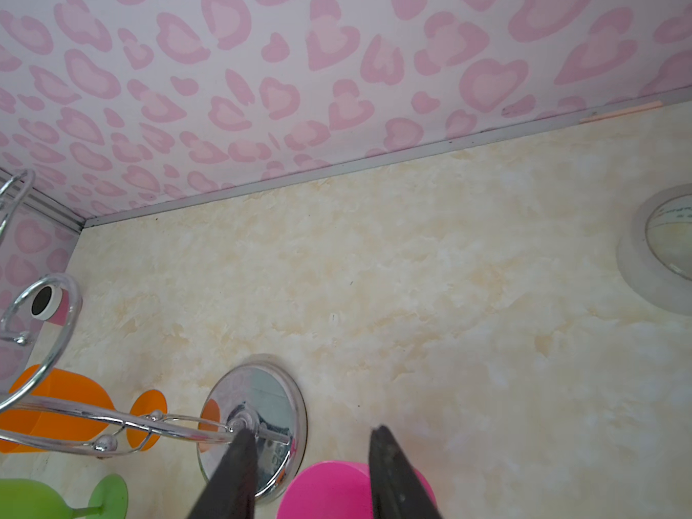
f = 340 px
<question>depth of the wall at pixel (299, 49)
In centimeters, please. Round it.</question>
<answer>40 centimeters</answer>
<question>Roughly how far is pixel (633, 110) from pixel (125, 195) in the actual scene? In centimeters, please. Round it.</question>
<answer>83 centimeters</answer>
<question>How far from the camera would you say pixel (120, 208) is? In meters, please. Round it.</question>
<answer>0.72 meters</answer>
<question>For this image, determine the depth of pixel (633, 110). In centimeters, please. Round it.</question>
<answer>43 centimeters</answer>
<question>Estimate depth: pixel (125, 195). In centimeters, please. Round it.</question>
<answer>68 centimeters</answer>
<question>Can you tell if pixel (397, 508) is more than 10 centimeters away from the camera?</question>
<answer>no</answer>
